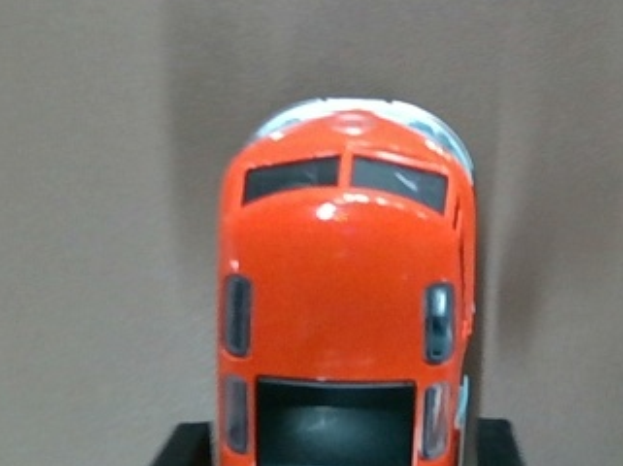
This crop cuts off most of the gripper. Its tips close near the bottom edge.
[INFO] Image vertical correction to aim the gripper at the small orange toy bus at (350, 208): up
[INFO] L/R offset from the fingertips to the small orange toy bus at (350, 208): right: 0.3 cm
